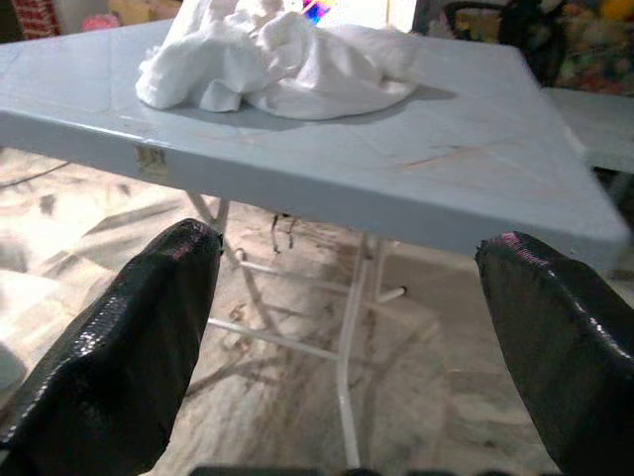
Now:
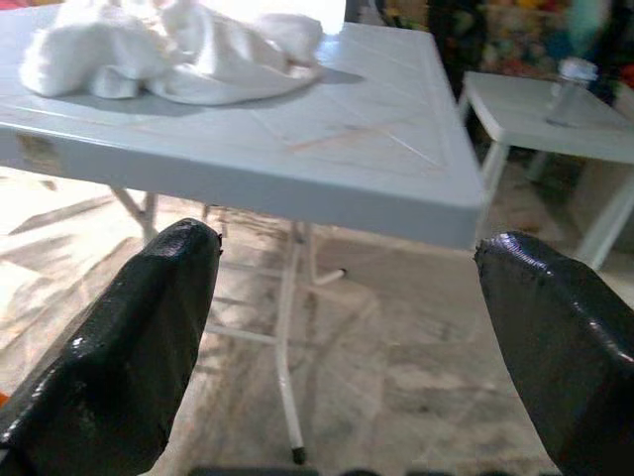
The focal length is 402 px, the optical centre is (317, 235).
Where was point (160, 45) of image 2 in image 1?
[265, 60]
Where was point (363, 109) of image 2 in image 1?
[463, 127]
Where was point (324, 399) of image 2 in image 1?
[382, 421]
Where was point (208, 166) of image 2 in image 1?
[318, 182]
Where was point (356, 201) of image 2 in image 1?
[473, 227]
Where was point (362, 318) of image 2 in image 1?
[422, 340]
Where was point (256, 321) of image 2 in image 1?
[314, 335]
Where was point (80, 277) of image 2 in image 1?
hidden
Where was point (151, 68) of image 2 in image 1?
[255, 83]
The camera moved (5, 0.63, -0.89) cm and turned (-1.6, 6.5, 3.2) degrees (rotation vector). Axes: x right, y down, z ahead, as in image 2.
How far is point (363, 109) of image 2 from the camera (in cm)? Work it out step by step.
Same point in image 1: (463, 127)
Lens distortion: small
Corrected for the turn = (463, 127) rotated by (1.6, -6.5, -3.2) degrees = (408, 112)
Parallax in x = 408 - 363 = 45 px
Pixels from centre = 408 - 317 = 91 px
Depth = (focal length * move right - pixels from centre * move ahead) / parallax = (402 * 5 - 91 * (-0.89)) / 45 = (2010 - (-80.99)) / 45 = 2090.99 / 45 = 46.5 cm
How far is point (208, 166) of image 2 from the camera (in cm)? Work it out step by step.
Same point in image 1: (318, 182)
Lens distortion: small
Corrected for the turn = (318, 182) rotated by (1.6, -6.5, -3.2) degrees = (269, 171)
Parallax in x = 269 - 208 = 61 px
Pixels from centre = 269 - 317 = -48 px
Depth = (focal length * move right - pixels from centre * move ahead) / parallax = (402 * 5 - (-48) * (-0.89)) / 61 = (2010 - 42.72) / 61 = 1967.28 / 61 = 32.3 cm
